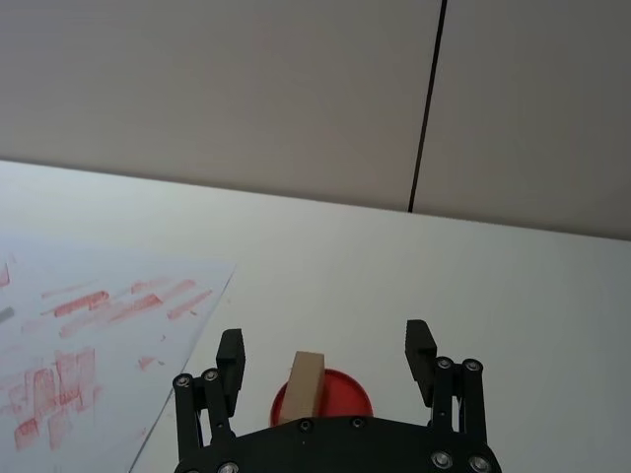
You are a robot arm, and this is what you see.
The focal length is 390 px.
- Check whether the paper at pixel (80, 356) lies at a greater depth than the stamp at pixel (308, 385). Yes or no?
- yes
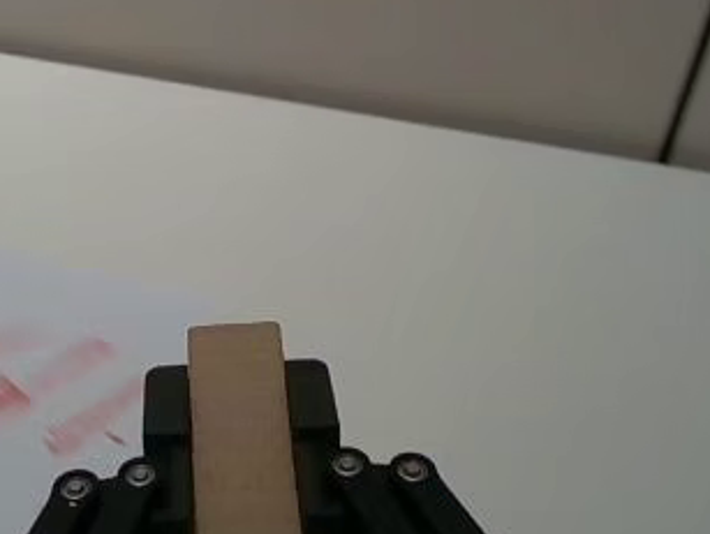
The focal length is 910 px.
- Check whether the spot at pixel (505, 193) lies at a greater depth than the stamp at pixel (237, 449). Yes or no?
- yes
